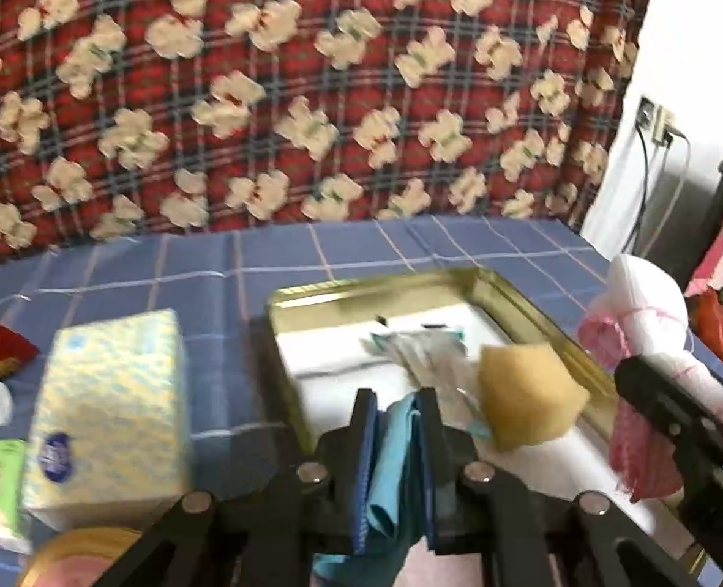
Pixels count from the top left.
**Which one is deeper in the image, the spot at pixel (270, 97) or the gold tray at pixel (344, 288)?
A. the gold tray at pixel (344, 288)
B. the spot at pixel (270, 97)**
B

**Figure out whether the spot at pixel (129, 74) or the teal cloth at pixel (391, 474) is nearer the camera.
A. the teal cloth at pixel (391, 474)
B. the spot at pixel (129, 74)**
A

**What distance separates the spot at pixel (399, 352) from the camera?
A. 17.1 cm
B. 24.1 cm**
B

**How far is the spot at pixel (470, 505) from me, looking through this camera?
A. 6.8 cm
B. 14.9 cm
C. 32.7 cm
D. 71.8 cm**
A

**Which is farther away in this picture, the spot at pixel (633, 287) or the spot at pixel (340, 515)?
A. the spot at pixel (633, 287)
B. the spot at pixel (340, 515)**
A

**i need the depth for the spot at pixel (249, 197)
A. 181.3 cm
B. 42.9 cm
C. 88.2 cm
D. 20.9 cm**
B

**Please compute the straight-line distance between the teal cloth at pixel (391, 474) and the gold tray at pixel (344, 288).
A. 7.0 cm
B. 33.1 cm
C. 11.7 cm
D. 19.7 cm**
D

